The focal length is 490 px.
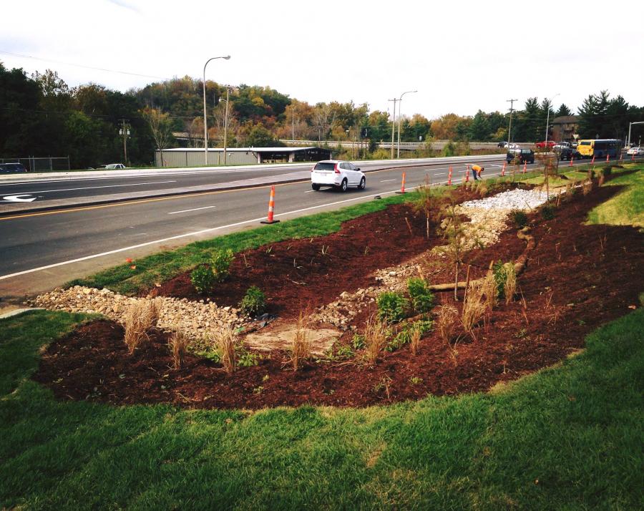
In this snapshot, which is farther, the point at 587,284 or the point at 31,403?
the point at 587,284

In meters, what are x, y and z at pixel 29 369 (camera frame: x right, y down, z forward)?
(-3.06, 1.19, 5.14)

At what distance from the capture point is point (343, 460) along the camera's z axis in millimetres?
3643

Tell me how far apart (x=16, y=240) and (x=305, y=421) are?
34.5 ft

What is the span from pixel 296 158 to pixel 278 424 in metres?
70.5

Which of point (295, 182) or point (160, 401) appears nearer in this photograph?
point (160, 401)

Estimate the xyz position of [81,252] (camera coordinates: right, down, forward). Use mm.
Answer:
(-5249, -55, 10703)

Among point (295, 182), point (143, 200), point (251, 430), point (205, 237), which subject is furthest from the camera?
point (295, 182)

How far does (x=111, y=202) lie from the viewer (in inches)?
712

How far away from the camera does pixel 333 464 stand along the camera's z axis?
3.62m

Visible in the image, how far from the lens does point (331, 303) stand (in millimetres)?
8734

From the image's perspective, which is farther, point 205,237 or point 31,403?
point 205,237

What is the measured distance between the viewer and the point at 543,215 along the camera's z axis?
1438 centimetres

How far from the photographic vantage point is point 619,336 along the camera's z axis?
16.5 feet

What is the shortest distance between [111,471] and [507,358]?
390 centimetres

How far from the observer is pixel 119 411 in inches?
173

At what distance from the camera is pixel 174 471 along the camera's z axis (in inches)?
138

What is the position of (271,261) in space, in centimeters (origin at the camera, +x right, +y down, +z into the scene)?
(-107, 13, 1042)

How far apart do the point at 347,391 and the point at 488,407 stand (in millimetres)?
1351

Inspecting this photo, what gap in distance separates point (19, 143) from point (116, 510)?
60490 millimetres

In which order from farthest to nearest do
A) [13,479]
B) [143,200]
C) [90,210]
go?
[143,200] > [90,210] > [13,479]

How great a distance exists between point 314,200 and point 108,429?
16.8 m

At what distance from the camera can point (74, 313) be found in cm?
703
